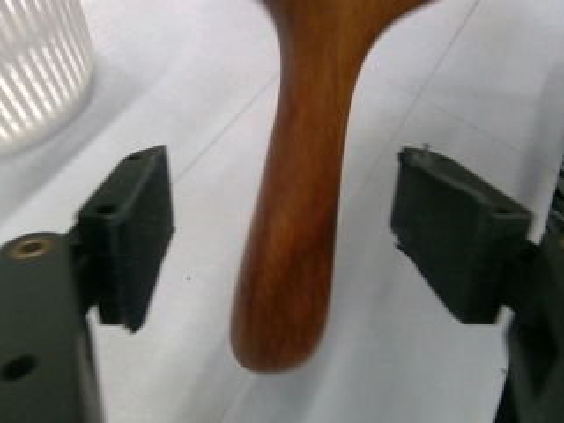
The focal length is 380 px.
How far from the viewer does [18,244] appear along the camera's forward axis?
7.5 centimetres

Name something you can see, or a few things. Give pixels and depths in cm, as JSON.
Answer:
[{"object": "brush handle", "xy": [300, 203], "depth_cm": 10.5}]

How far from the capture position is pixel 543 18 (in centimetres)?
37.0

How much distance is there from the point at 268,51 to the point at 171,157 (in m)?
0.118

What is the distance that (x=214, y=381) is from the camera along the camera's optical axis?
0.564 ft

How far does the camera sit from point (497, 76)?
315 millimetres

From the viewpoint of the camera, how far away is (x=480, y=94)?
0.301 m

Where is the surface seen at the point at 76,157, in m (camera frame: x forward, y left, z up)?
(0.213, 0.118, 0.031)

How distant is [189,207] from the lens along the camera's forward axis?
21.1 centimetres

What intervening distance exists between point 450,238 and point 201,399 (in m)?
0.131

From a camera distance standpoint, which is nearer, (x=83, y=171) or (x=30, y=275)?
(x=30, y=275)

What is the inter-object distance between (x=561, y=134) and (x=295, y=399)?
27.2cm

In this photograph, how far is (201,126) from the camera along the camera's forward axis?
239 mm

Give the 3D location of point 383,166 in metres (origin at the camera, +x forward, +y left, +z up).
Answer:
(0.249, -0.064, 0.029)

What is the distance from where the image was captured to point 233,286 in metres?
0.194

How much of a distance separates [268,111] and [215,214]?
3.33 inches

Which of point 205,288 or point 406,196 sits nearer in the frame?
point 406,196
